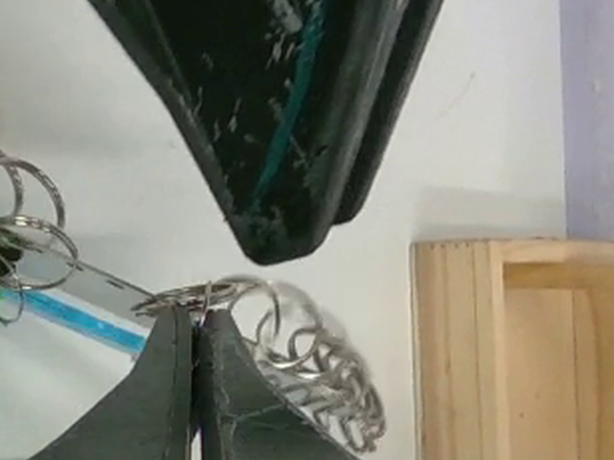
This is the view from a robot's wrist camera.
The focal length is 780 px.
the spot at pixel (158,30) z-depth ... 4 inches
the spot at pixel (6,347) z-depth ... 11 inches
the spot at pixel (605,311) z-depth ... 25 inches
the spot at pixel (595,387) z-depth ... 25 inches
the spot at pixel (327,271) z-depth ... 16 inches
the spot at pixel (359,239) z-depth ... 17 inches
